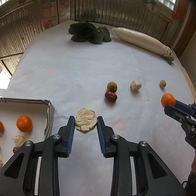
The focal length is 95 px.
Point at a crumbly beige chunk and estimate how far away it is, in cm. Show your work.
Position in the image: (85, 122)
Opposite edges: (82, 133), (89, 109)
Size in pixels = √((89 - 82)² + (133 - 109)²) = 25 px
Physical size ≈ 3.1 cm
Distance from the camera = focal length · physical size / size in pixels = 95 · 3.1 / 25 = 11.8 cm
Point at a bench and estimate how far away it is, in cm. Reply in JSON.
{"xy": [71, 76], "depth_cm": 23.1}
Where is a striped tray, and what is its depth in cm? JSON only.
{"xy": [49, 111], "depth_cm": 15.7}
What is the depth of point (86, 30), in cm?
29.6
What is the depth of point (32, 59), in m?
0.267
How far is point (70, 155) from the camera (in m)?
0.146
